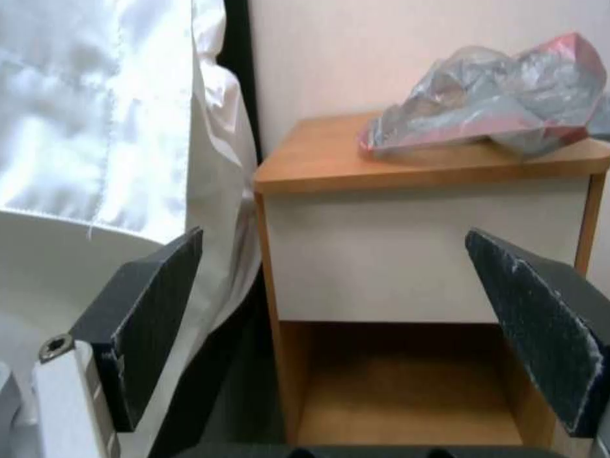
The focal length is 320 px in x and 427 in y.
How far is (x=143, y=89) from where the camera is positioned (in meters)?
0.134

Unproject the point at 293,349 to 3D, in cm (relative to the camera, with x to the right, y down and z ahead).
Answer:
(-2.0, 15.3, 53.8)

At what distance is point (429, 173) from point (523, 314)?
261mm

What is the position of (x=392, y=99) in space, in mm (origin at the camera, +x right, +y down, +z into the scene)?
(177, -197, 646)

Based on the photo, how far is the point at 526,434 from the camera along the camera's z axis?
495 millimetres

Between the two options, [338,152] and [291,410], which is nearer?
[338,152]

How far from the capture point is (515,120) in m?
0.292

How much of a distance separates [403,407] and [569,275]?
560 millimetres

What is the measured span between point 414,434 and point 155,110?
0.567 meters

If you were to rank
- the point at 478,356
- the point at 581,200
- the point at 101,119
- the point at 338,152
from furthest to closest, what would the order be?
the point at 478,356
the point at 338,152
the point at 581,200
the point at 101,119

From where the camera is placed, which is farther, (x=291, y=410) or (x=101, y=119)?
(x=291, y=410)

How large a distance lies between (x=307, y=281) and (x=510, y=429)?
407 millimetres

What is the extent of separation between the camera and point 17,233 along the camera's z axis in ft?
0.461

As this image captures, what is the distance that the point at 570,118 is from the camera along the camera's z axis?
285 mm

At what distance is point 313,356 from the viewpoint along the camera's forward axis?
2.298ft

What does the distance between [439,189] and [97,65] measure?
1.063 ft

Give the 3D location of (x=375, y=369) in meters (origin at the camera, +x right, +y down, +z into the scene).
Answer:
(0.146, 0.217, 0.658)

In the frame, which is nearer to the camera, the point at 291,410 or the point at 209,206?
the point at 209,206

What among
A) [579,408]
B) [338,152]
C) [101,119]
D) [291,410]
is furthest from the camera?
[291,410]

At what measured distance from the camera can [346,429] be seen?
0.566m

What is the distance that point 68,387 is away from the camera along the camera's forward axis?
6.2 centimetres

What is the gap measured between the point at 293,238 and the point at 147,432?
9.22 inches

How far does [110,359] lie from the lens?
0.071 metres
